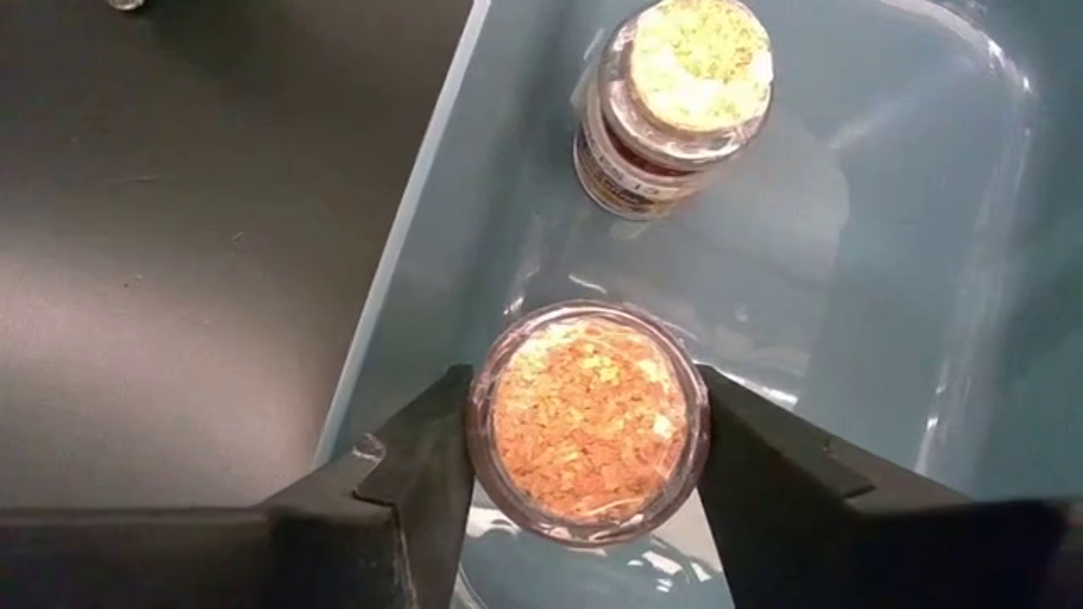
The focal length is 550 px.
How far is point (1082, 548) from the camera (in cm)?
3.8
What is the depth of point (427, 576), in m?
0.069
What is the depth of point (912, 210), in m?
0.178
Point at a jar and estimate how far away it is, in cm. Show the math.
Location: (588, 413)
Opposite edges: (588, 301), (588, 545)
Size in the image = 545 − 301 = 244 px
Real size ≈ 3.7 cm
Distance from the camera = focal length × real size ÷ size in the image = 550 × 3.7 ÷ 244 = 8.3 cm
